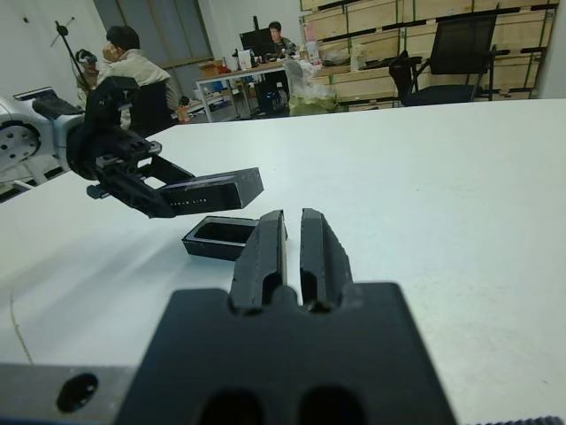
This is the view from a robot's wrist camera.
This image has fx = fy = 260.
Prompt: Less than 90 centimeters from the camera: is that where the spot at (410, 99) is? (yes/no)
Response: No

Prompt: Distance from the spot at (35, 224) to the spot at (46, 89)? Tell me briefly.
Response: Around 299 centimeters.

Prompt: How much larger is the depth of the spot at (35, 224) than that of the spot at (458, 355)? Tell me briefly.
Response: Around 28 centimeters, I think.

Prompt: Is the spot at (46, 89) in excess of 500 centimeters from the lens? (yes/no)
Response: No

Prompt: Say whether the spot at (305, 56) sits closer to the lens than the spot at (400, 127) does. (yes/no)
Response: No

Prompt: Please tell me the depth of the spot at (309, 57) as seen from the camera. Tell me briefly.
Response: Roughly 281 centimeters.

